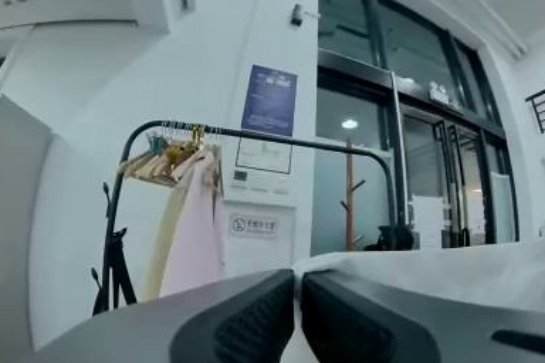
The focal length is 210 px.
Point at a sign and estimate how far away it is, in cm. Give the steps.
Position in the image: (271, 90)
Opposite edges: (246, 96), (295, 105)
Size in the image = √((295 − 246)² + (105 − 96)²) = 50 px
Actual size ≈ 30.2 cm
Distance = focal length × actual size ÷ size in the image = 210 × 30.2 ÷ 50 = 126.8 cm
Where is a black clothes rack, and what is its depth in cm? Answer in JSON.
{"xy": [114, 253], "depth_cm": 54.3}
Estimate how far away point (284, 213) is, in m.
1.160
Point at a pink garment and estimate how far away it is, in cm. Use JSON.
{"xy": [195, 255], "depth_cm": 43.3}
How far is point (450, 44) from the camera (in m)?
2.985
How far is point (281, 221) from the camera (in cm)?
114.6
